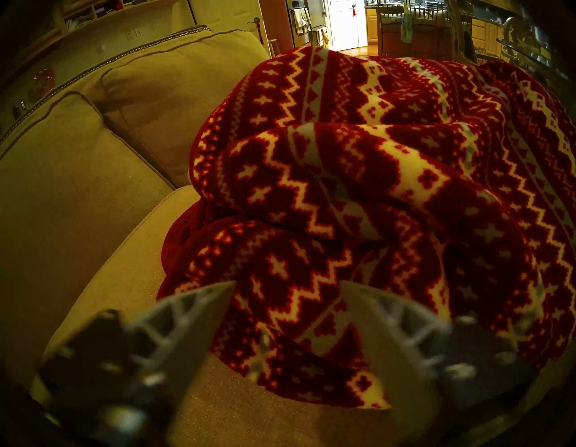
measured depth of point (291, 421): 5.1 in
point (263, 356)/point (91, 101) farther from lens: Point (91, 101)
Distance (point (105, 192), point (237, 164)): 12.9 in
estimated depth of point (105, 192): 12.4 in
